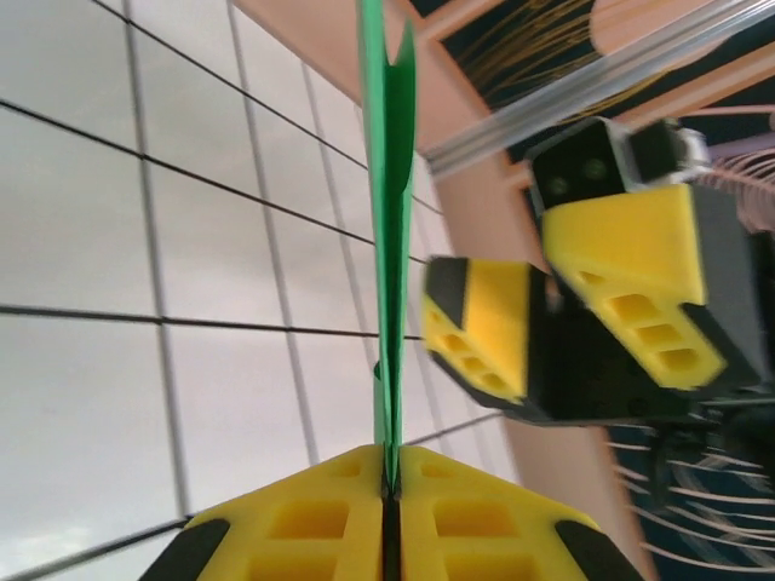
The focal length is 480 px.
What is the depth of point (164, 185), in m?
0.283
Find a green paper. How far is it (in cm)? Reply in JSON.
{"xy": [396, 91], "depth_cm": 8.1}
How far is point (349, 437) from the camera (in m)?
0.353
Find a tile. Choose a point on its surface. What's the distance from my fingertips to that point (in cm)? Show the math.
Where the fingertips would meet: at (392, 467), depth ~ 9.4 cm
Tile: at (90, 484), depth ~ 19.6 cm
Forward = object depth - fingertip depth = 19.6 - 9.4 = 10.2 cm
Right of the fingertips ~ -12.3 cm
Down from the fingertips ~ 4.5 cm
Total distance = sqrt(forward**2 + right**2 + down**2) = sqrt(10.2**2 + (-12.3)**2 + 4.5**2) = 16.6 cm
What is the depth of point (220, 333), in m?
0.282
